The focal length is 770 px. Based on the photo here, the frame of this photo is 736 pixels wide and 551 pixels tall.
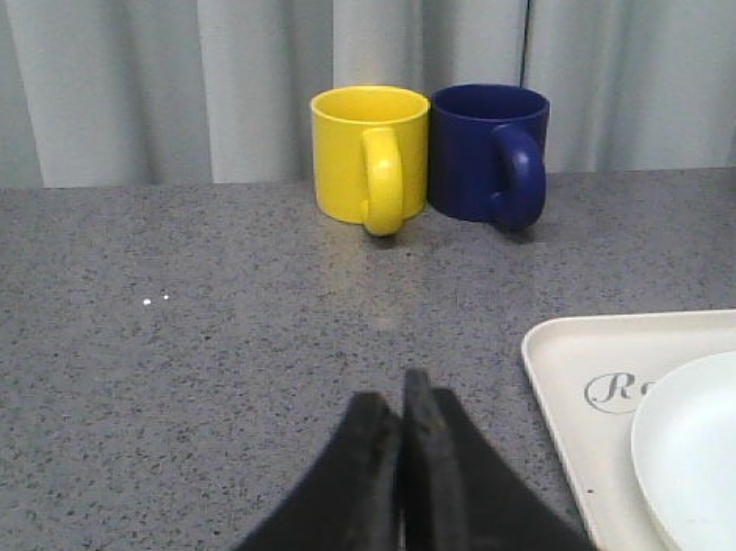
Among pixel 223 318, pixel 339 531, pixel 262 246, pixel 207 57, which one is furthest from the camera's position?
pixel 207 57

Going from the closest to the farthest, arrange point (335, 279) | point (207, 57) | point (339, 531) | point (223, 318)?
1. point (339, 531)
2. point (223, 318)
3. point (335, 279)
4. point (207, 57)

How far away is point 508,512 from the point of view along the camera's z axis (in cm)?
8.1

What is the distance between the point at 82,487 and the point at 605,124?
0.496 metres

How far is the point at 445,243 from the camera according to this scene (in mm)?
549

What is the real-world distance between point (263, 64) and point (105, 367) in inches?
11.21

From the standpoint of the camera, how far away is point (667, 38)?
604 millimetres

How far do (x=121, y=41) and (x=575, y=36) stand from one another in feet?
1.160

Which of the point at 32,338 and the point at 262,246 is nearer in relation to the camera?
the point at 32,338

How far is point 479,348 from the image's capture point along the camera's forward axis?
43.7cm

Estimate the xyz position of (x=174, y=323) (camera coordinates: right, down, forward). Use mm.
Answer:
(-116, 29, 468)

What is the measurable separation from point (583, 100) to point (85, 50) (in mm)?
397

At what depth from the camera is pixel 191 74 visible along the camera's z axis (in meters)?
0.625

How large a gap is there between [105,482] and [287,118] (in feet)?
1.187

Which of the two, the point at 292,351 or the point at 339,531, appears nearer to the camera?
the point at 339,531

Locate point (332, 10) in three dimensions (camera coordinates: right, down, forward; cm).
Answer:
(-2.7, -20.8, 60.3)

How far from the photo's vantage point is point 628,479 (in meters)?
0.346

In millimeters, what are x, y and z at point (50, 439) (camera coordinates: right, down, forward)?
(-153, 79, 383)

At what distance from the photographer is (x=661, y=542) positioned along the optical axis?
0.317 m

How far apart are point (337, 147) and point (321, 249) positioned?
0.242 feet

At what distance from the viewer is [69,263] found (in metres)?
0.536

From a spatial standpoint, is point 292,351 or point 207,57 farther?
point 207,57

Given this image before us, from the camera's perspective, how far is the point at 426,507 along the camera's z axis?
0.096m
